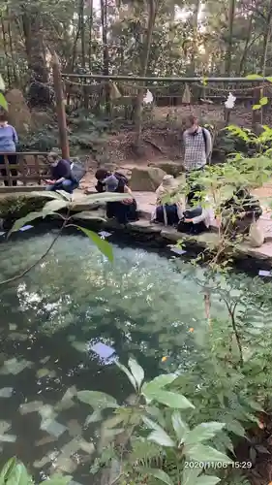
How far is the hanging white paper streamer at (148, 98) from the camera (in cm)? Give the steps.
Edges: (148, 89), (147, 105)
True size ≈ 24.9 cm
Apparent size = √((148 − 147)² + (105 − 89)²) = 16 px
Focal length ≈ 410 px
Depth = focal length × true size ÷ apparent size = 410 × 24.9 ÷ 16 = 638.1 cm
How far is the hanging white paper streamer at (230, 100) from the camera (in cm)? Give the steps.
Edges: (232, 94), (226, 108)
True size ≈ 23.3 cm
Apparent size = √((232 − 226)² + (108 − 94)²) = 15 px
Depth = focal length × true size ÷ apparent size = 410 × 23.3 ÷ 15 = 636.9 cm
